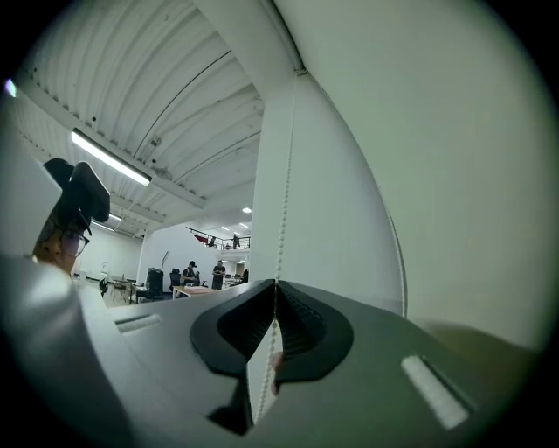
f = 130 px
the spot at (196, 135) distance to camera - 103 centimeters.
depth diff the spot at (243, 243) - the spot at (213, 157) - 324 centimeters.
straight-line distance the spot at (168, 188) to the spot at (213, 157) - 91 centimeters.
the spot at (162, 221) z distance from camera - 252 centimeters.
nearest pick (the spot at (175, 138), the spot at (168, 188)) - The spot at (175, 138).
